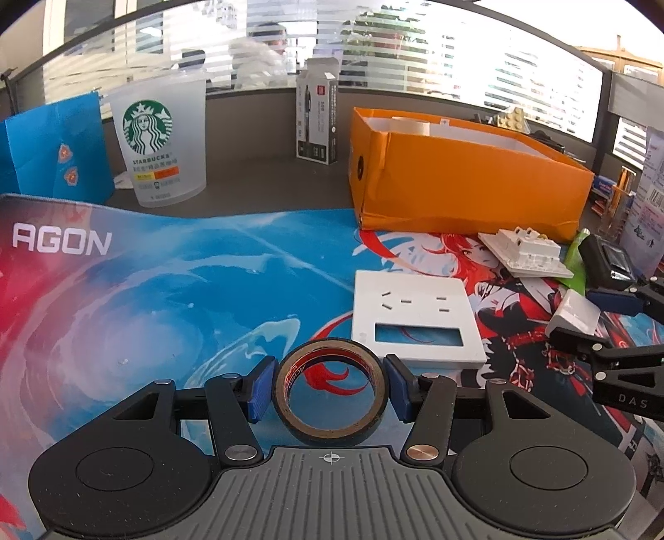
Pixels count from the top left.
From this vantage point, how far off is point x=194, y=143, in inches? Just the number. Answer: 13.8
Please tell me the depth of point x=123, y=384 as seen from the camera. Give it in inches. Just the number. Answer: 6.1
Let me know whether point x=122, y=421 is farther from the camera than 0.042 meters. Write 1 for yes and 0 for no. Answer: 1
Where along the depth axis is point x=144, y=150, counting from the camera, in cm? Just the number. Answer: 30.5
